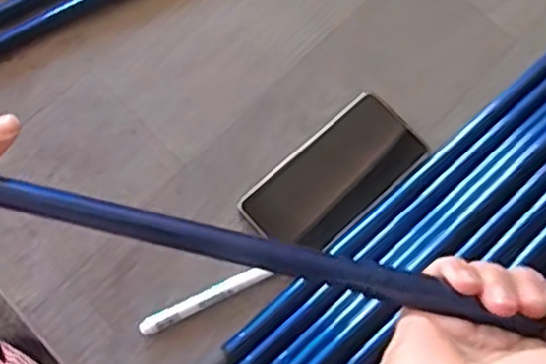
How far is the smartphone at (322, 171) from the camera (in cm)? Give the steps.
Edge pixels: (261, 236), (398, 114)
Physical size across the view ≈ 15.4 cm
Size in pixels = √((398 - 261)² + (236 - 114)²) = 183 px
Focal length ≈ 710 px
Depth = focal length · physical size / size in pixels = 710 · 15.4 / 183 = 59.7 cm
